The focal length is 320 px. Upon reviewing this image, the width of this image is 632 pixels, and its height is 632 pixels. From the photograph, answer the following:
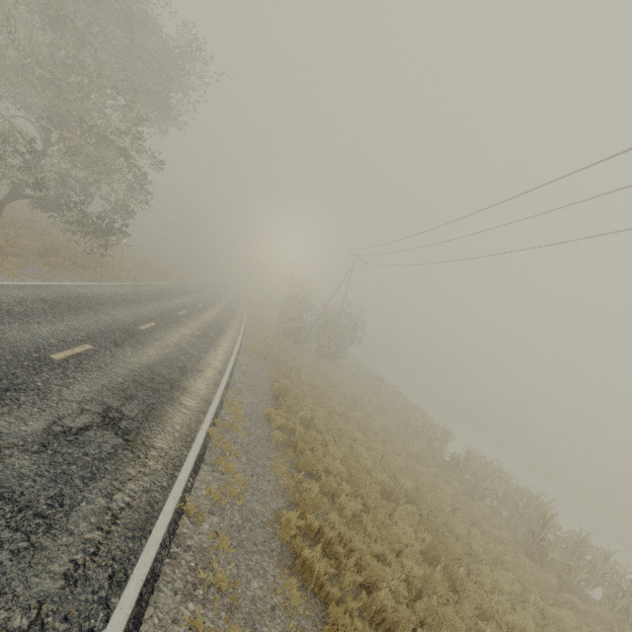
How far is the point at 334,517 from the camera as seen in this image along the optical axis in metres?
6.66

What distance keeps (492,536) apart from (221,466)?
9437 millimetres

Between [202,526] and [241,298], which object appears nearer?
[202,526]

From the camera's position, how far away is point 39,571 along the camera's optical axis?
3.27 metres

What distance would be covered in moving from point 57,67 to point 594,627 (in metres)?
25.8

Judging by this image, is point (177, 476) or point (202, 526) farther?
point (177, 476)

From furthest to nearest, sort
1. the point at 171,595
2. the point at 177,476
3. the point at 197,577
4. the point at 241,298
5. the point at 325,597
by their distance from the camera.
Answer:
the point at 241,298 → the point at 177,476 → the point at 325,597 → the point at 197,577 → the point at 171,595

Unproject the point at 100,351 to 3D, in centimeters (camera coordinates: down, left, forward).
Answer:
(93, 575, 842)

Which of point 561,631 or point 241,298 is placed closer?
point 561,631

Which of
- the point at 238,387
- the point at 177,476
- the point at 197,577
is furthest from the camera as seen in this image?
the point at 238,387

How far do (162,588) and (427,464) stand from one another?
1494 centimetres

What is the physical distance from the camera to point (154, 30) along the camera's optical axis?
1525 cm

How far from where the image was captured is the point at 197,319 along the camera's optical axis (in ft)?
61.8

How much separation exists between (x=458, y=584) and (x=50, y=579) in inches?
310

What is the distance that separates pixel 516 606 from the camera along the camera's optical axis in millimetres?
7504

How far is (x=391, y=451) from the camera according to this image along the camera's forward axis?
45.1 ft

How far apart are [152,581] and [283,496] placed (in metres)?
3.60

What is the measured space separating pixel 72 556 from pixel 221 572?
1.87 meters

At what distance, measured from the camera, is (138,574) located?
3.81 m
